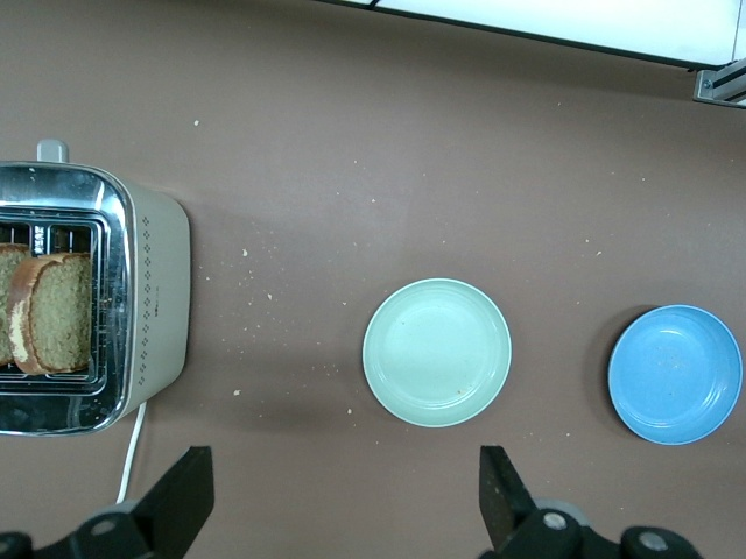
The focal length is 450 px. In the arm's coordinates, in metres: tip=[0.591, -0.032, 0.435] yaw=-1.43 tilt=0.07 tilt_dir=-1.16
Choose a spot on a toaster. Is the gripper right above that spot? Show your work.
Toaster: pixel (61, 206)
Spot straight below the gripper: (347, 308)
Gap right in the picture ≈ -0.250 m
Gap up in the picture ≈ 0.119 m
Picture right, in the arm's axes = (cos(yaw), sin(yaw)) = (cos(-1.43), sin(-1.43)) = (0.140, -0.990)
Picture up, in the arm's axes = (-sin(yaw), cos(yaw)) = (0.990, 0.140)
Move = gap right × picture right + gap up × picture up = -0.250 × (0.140, -0.990) + 0.119 × (0.990, 0.140) = (0.083, 0.264) m
Goal = tip + move = (0.591, -0.032) + (0.083, 0.264) = (0.674, 0.232) m
Distance to move = √(0.083² + 0.264²) = 0.277 m
Lined up (within 0.02 m)? 0.277 ≥ 0.02, so no
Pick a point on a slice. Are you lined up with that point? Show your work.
Slice: pixel (50, 285)
Spot straight below the gripper: (347, 308)
Gap right in the picture ≈ -0.246 m
Gap up in the picture ≈ 0.050 m
Picture right, in the arm's axes = (cos(yaw), sin(yaw)) = (cos(-1.43), sin(-1.43)) = (0.140, -0.990)
Picture up, in the arm's axes = (-sin(yaw), cos(yaw)) = (0.990, 0.140)
Move = gap right × picture right + gap up × picture up = -0.246 × (0.140, -0.990) + 0.050 × (0.990, 0.140) = (0.015, 0.251) m
Goal = tip + move = (0.591, -0.032) + (0.015, 0.251) = (0.606, 0.219) m
Distance to move = √(0.015² + 0.251²) = 0.251 m
Lined up (within 0.02 m)? 0.251 ≥ 0.02, so no
